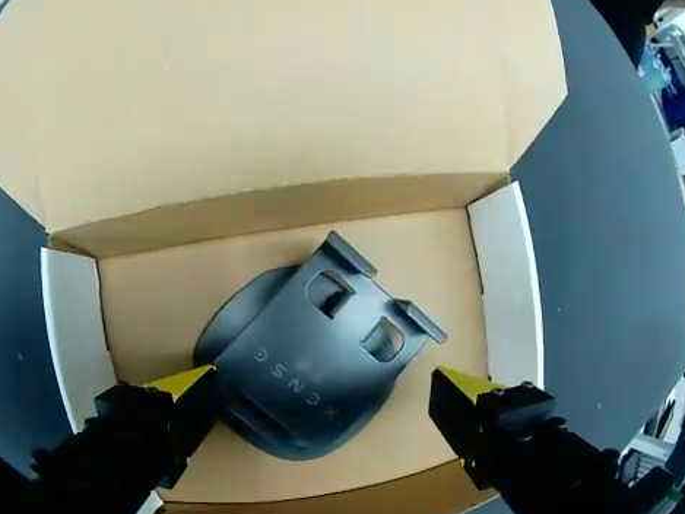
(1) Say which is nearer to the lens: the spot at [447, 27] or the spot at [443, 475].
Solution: That's the spot at [447, 27].
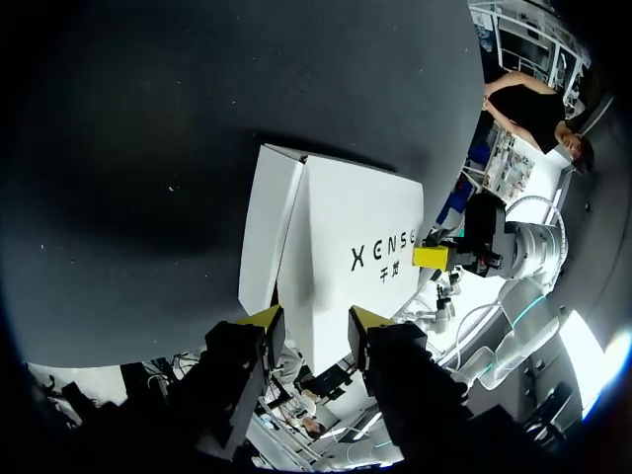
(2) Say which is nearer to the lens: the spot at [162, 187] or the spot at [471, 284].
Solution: That's the spot at [162, 187].
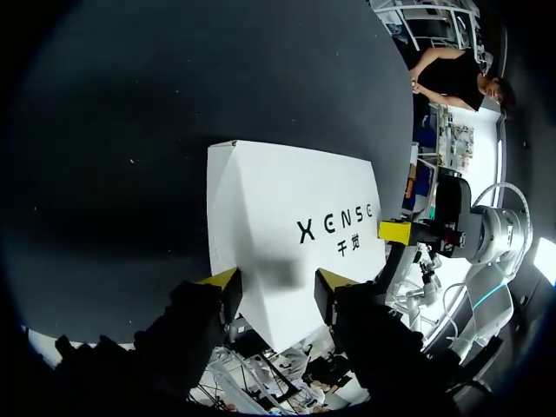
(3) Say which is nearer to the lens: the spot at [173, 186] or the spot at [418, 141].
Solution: That's the spot at [173, 186].
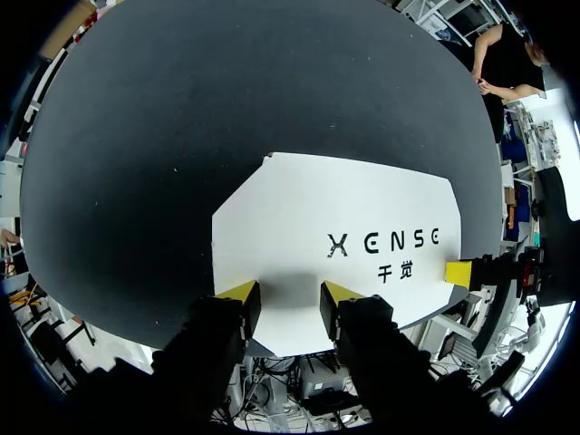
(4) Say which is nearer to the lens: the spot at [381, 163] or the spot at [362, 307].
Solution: That's the spot at [362, 307].
